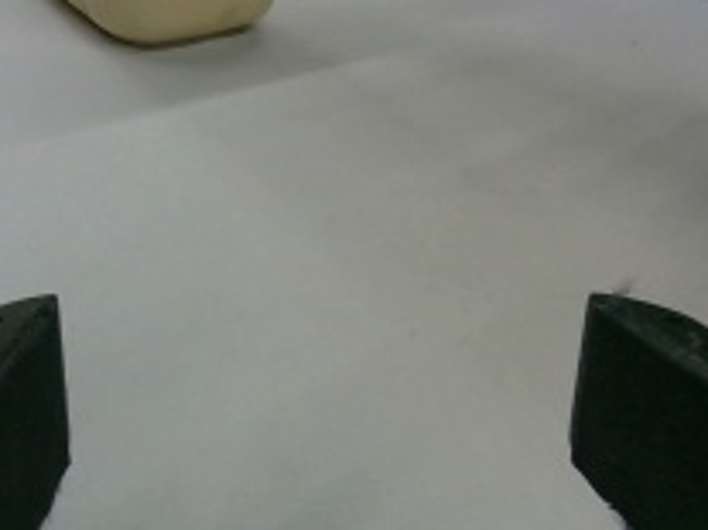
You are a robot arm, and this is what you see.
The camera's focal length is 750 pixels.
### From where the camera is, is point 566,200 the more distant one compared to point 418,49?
No

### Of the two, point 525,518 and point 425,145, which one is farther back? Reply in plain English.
Point 425,145, I'd say.

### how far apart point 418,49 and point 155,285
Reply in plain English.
roughly 20.8 cm

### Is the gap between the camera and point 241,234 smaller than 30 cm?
Yes

